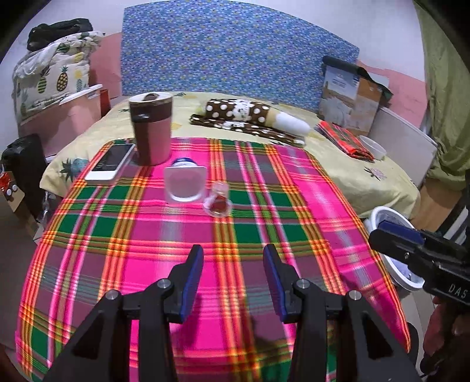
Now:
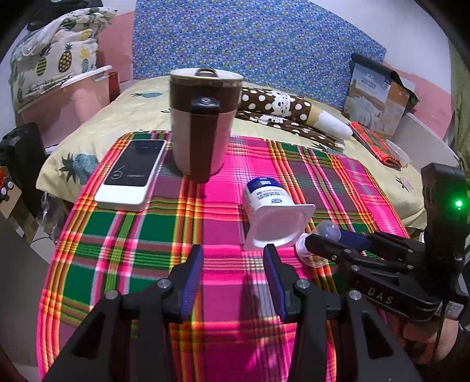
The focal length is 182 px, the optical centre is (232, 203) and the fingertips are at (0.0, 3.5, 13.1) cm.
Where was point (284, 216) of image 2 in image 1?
[183, 175]
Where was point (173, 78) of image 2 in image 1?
[129, 103]
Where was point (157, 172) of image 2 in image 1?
[126, 163]
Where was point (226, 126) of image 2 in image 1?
[162, 129]
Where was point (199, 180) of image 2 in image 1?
[149, 167]
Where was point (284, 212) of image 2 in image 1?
[184, 172]
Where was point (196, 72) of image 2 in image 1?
[145, 97]
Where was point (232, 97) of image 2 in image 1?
[164, 111]
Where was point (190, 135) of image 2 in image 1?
[136, 137]
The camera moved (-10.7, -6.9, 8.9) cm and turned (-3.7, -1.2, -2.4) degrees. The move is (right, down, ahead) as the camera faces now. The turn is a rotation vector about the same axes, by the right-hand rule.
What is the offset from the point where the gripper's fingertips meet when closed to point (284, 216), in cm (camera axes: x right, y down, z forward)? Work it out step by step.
In image 1: (183, 175)
Lens distortion: small
Corrected for the turn = (183, 175) rotated by (3.7, 1.2, 2.4) degrees = (188, 161)
Disparity in x = 188 - 284 = -96 px
Pixels from centre = 188 - 232 = -44 px
Depth = (focal length * move right - pixels from centre * move ahead) / disparity = (182 * (-10.7) - (-44) * 8.9) / (-96) = (-1947.4 - (-391.6)) / (-96) = -1555.8 / (-96) = 16.2 cm
Right of the camera = (x - centre x) * depth / focal length = (284 - 232) * 16.2 / 182 = 4.6 cm
Down from the camera = (y - centre y) * depth / focal length = (216 - 203) * 16.2 / 182 = 1.2 cm
From the fingertips = (right, down, depth) - fingertips = (4.6, 1.2, 16.2) - (0.0, 3.5, 13.1) = (4.6, -2.3, 3.1) cm
Between the fingers? no
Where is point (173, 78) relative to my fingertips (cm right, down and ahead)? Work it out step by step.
In image 1: (129, 103)
Lens distortion: too large to triangulate
Depth ~ 14.9 cm
Right of the camera ~ -6.2 cm
Down from the camera ~ -13.0 cm
From the fingertips = (right, down, depth) - fingertips = (-6.2, -13.0, 14.9) - (0.0, 3.5, 13.1) = (-6.2, -16.5, 1.8) cm
Between the fingers? no
